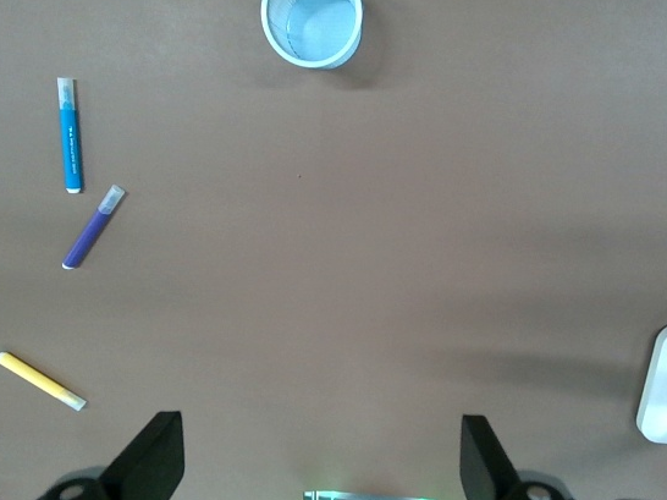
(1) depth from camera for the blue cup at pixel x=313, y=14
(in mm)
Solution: 505 mm
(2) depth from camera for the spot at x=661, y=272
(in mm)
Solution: 545 mm
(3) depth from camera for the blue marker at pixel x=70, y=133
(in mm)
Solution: 569 mm
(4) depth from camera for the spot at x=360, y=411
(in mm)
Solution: 648 mm
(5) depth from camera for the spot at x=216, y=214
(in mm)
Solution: 588 mm
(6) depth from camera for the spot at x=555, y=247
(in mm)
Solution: 552 mm
